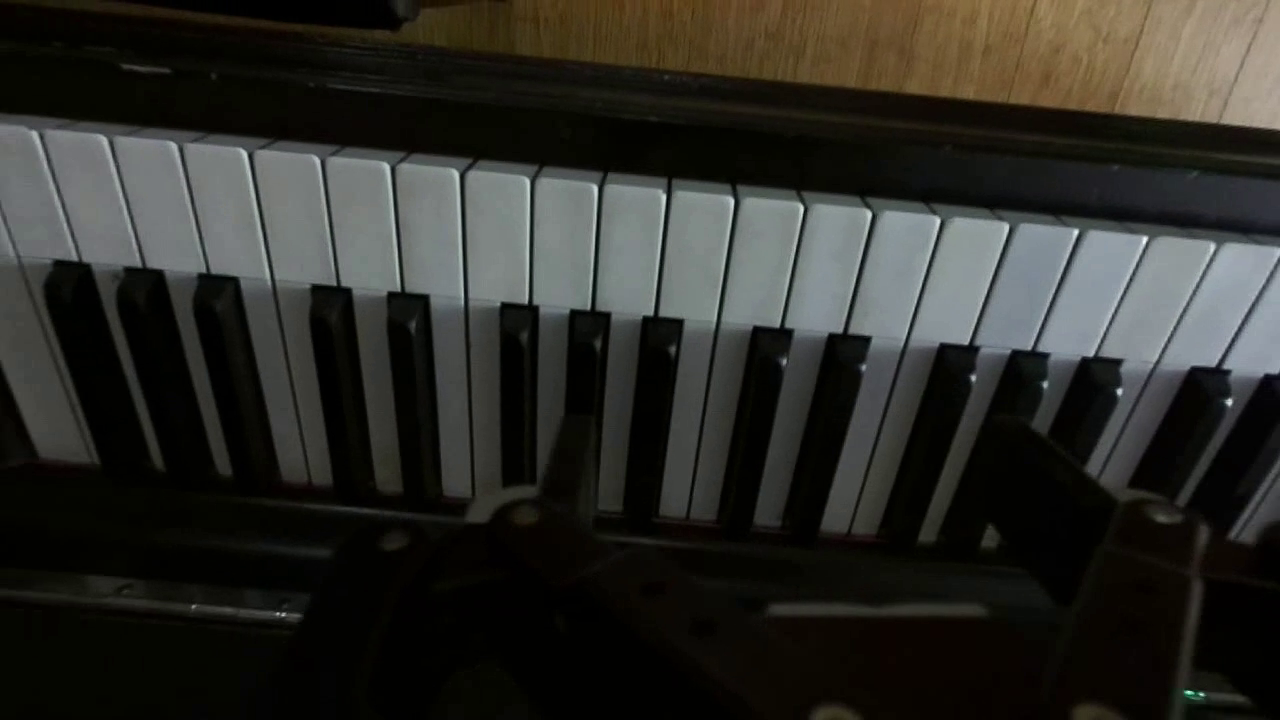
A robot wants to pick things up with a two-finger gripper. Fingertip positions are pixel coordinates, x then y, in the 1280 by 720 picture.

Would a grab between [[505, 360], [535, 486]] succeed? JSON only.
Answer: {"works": false, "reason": "finger_hits_object"}

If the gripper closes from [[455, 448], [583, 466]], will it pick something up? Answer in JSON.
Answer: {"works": true}

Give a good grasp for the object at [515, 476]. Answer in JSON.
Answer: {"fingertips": [[466, 414], [573, 416]]}

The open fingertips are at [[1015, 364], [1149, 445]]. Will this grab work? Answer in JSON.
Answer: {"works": false, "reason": "blocked"}

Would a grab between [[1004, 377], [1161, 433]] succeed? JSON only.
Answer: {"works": false, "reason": "slips"}

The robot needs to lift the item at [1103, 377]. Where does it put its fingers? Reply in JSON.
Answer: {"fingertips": [[1077, 480], [1096, 325]]}

